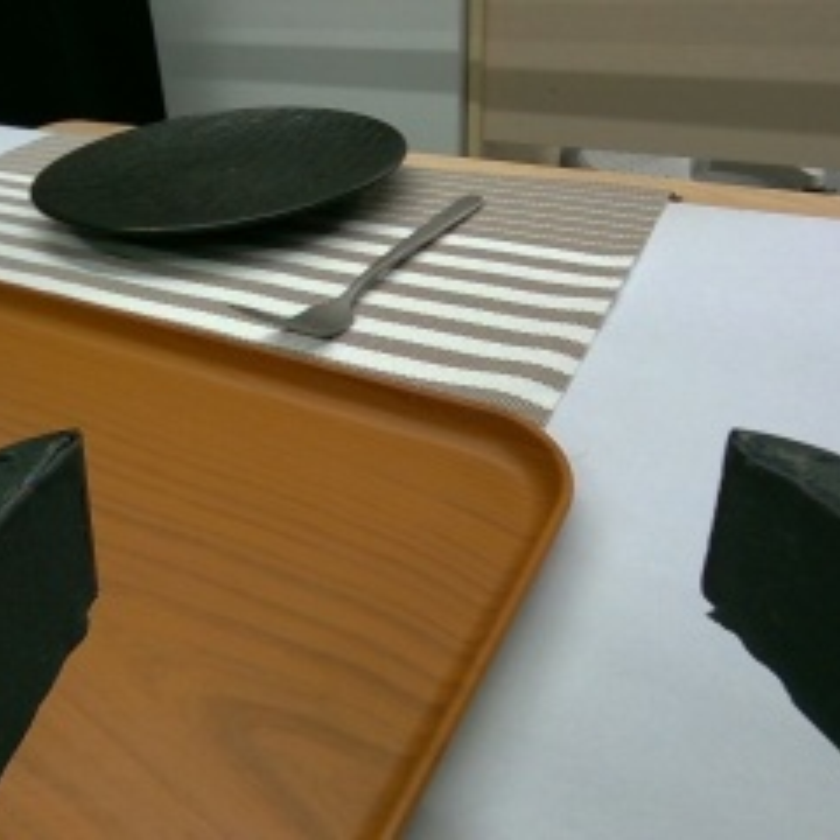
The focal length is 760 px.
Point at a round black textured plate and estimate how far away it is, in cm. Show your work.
Position in the image: (204, 173)
Endpoints: (32, 196), (403, 147)
Size in pixels = √((403 − 32)² + (196 − 147)²) = 374 px
Real size ≈ 20.4 cm
Distance from the camera = focal length × real size / size in pixels = 760 × 20.4 / 374 = 41.5 cm
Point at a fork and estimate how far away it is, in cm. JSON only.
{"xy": [323, 320], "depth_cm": 30.6}
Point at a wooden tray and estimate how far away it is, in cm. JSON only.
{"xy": [330, 505], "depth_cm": 21.6}
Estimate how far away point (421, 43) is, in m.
1.41
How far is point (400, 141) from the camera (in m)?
0.42
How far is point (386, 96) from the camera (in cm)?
149.3
